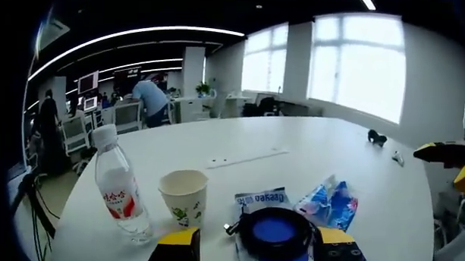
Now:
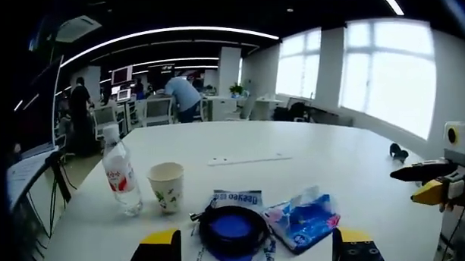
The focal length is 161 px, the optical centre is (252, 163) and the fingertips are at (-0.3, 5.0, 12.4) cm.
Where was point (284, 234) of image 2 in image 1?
[326, 224]
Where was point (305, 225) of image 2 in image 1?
[336, 213]
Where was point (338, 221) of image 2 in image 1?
[357, 204]
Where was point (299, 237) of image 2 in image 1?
[339, 225]
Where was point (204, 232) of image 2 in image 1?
[249, 243]
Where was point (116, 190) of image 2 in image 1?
[120, 217]
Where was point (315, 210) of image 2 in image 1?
[338, 197]
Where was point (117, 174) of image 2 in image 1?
[120, 196]
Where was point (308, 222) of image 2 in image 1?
[336, 210]
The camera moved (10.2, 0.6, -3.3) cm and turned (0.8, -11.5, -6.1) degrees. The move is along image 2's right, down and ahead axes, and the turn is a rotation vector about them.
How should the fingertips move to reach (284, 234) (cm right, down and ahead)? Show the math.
Match in image 1: (326, 224)
Lens distortion: too large to triangulate
Depth ≈ 23.3 cm
Right of the camera ≈ 5.2 cm
Down from the camera ≈ 11.1 cm
Offset = (right, down, depth) − fingertips = (5.2, 11.1, 23.3) − (-0.3, 5.0, 12.4) = (5.5, 6.1, 10.9) cm
If I closed now, would that point be between the fingertips? no
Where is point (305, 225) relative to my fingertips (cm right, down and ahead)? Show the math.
Match in image 1: (336, 213)
Lens distortion: too large to triangulate
Depth ≈ 25.9 cm
Right of the camera ≈ 9.4 cm
Down from the camera ≈ 11.0 cm
Offset = (right, down, depth) − fingertips = (9.4, 11.0, 25.9) − (-0.3, 5.0, 12.4) = (9.7, 6.0, 13.5) cm
If I closed now, would that point be between the fingertips? no
